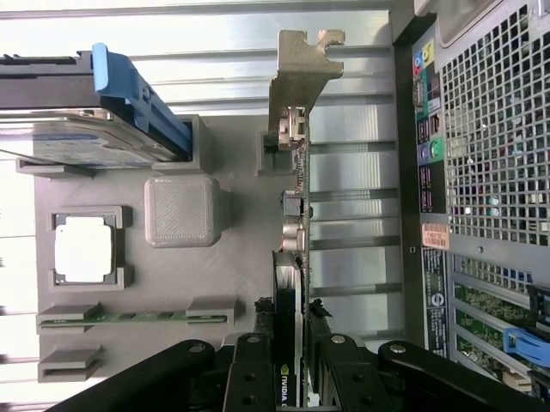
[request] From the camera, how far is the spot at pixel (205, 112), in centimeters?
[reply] 28.0 centimeters
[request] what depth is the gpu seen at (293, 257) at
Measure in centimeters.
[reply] 14.8 centimeters
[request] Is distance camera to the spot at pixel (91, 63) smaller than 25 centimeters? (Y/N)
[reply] Y
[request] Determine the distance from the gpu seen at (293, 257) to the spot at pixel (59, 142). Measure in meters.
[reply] 0.130 meters
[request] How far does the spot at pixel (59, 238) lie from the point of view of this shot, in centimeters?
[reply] 25.4 centimeters
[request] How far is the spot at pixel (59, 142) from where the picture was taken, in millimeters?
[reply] 168 millimeters
